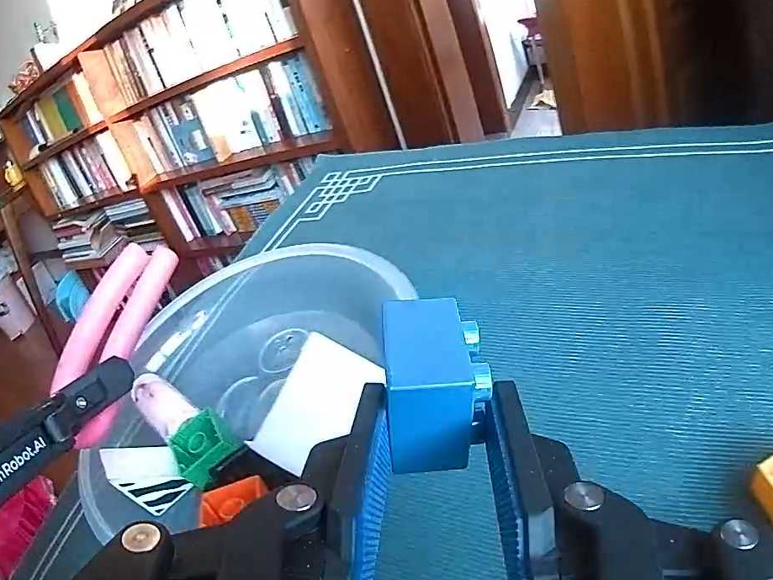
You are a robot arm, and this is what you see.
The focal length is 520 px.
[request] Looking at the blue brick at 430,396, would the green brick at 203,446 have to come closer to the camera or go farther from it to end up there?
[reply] closer
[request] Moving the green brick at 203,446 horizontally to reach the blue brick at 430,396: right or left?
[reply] right
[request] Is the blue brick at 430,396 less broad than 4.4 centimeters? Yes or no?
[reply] yes
